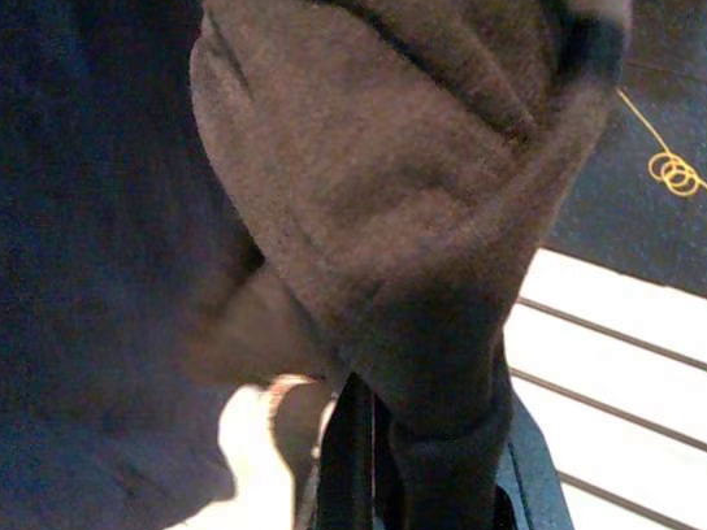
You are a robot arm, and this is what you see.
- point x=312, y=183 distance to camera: 6 cm
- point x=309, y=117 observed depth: 6 cm
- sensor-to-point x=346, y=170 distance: 6 cm
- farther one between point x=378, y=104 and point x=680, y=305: point x=680, y=305
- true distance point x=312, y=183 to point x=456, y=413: 3 cm
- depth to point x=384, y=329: 6 cm
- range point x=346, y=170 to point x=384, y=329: 2 cm
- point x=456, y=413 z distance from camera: 6 cm
